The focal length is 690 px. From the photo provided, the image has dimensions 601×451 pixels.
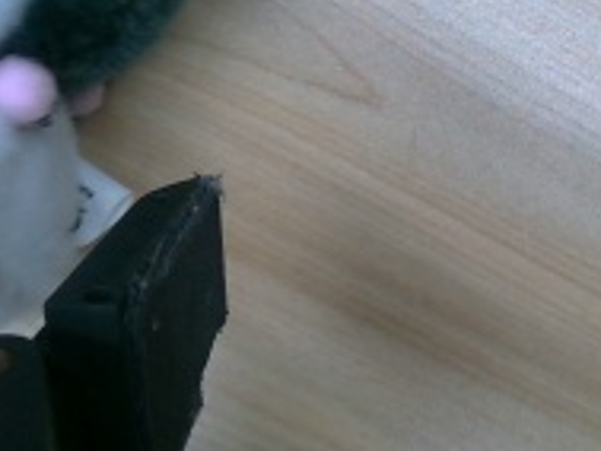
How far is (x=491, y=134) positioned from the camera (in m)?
0.14

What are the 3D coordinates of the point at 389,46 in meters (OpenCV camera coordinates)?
(0.019, -0.037, 0.141)

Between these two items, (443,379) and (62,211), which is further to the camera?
(443,379)

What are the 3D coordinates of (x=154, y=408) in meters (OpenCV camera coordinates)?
(-0.015, 0.019, 0.074)

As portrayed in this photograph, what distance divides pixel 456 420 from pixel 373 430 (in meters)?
0.02

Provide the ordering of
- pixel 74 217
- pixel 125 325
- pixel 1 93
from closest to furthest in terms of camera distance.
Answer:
pixel 125 325 → pixel 1 93 → pixel 74 217

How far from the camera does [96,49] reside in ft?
0.35

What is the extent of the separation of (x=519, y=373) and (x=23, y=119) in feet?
0.35

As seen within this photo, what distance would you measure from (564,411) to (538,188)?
48 mm

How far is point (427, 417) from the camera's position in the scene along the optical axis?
5.62 inches

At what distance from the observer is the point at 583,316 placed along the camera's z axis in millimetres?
143

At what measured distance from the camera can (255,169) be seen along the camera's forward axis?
14.1 cm

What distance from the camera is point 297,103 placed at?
141 mm

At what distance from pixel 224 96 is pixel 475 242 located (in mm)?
60

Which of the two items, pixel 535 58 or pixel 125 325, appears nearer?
pixel 125 325

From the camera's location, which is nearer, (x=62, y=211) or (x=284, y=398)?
(x=62, y=211)

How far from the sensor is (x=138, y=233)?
85mm

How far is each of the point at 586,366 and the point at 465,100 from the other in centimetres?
6.2

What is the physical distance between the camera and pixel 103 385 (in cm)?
7.1

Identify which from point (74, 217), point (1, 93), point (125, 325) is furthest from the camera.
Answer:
point (74, 217)

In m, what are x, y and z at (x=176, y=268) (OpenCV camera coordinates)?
(-0.014, 0.005, 0.082)

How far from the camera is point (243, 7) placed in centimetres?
14.1
